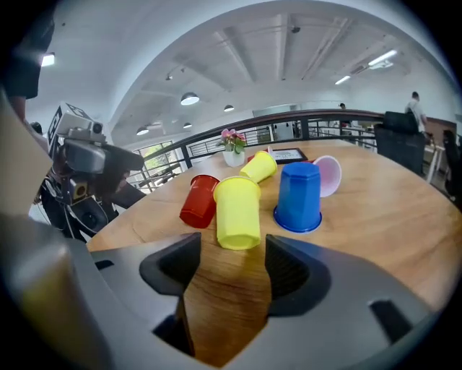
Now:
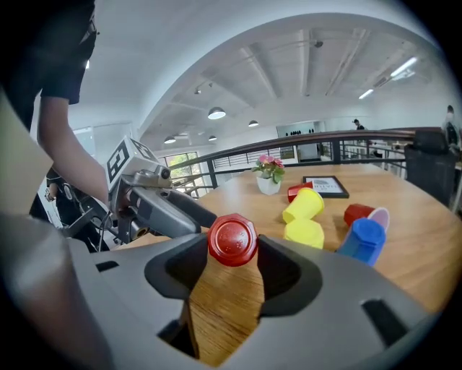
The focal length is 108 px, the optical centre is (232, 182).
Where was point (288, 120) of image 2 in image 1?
[264, 104]
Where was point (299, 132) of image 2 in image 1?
[275, 116]
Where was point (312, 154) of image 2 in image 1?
[289, 137]
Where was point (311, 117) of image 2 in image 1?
[287, 101]
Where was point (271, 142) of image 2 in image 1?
[242, 123]
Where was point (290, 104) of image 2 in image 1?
[266, 88]
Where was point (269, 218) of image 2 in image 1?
hidden
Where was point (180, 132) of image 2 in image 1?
[152, 122]
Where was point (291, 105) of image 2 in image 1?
[267, 89]
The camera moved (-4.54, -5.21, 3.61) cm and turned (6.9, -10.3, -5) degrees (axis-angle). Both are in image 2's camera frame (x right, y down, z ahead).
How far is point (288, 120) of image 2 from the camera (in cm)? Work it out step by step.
In image 1: (264, 104)
Lens distortion: too large to triangulate
Depth ≈ 465.5 cm
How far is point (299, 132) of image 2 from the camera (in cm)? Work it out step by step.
In image 1: (275, 116)
Lens distortion: too large to triangulate
Depth ≈ 504.9 cm
